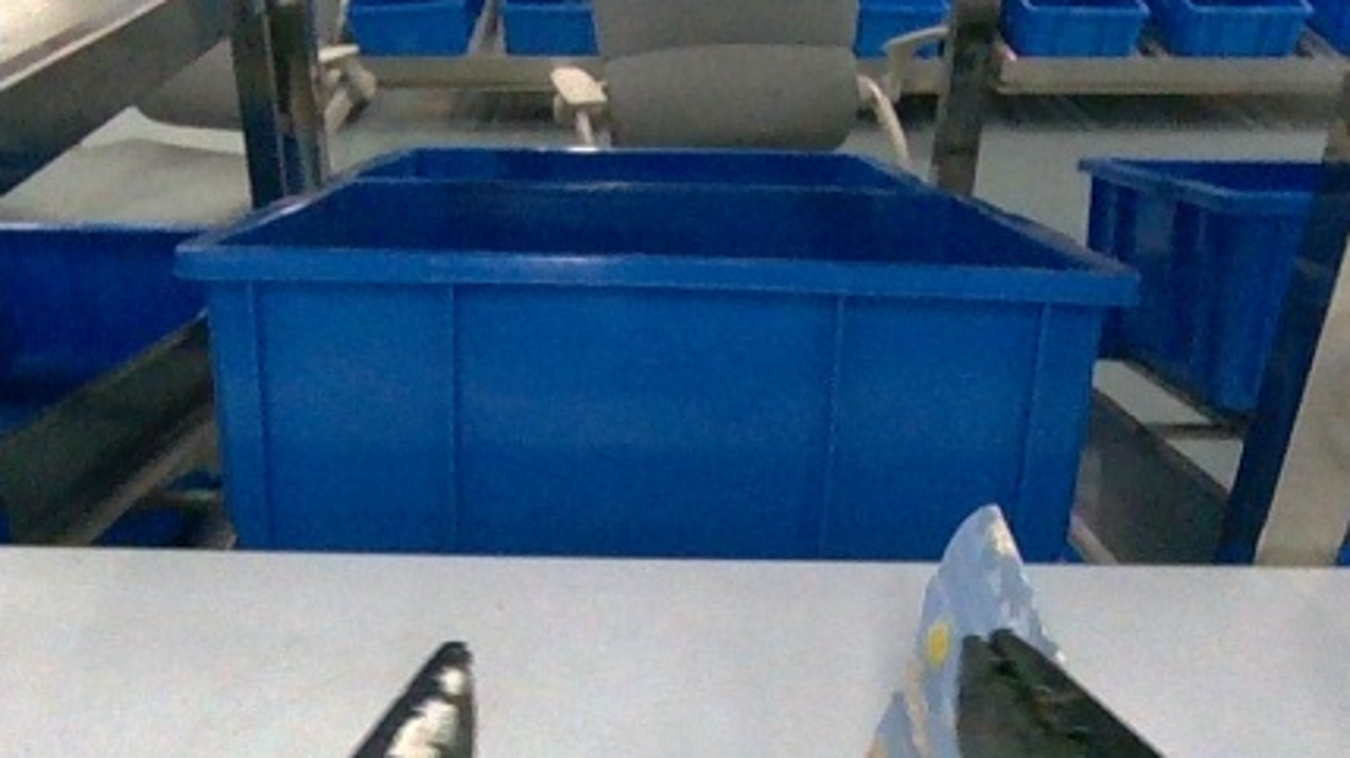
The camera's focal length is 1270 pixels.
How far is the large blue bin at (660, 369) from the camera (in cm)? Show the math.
Real span ≈ 43.5 cm
Opposite edges: (217, 364), (1089, 375)
Span in the image = √((1089 - 217)² + (375 - 364)²) = 872 px
Distance = focal length · real span / span in the image = 1270 · 43.5 / 872 = 63.4 cm
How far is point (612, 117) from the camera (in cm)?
193.9
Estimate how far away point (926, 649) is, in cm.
33.7
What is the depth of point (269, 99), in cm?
123.9
